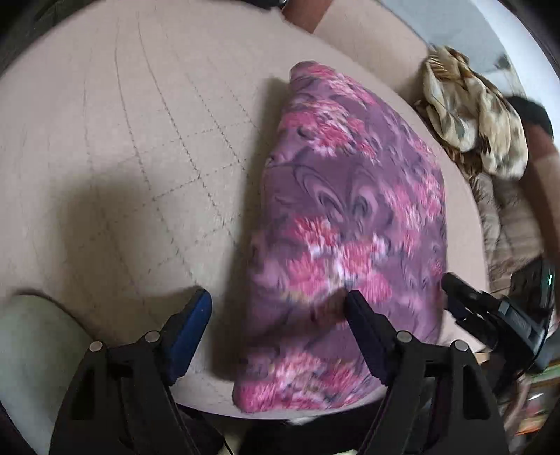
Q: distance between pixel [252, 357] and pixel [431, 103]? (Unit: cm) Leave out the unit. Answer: 70.4
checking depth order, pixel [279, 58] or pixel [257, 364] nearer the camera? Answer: pixel [257, 364]
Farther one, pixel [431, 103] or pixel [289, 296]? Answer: pixel [431, 103]
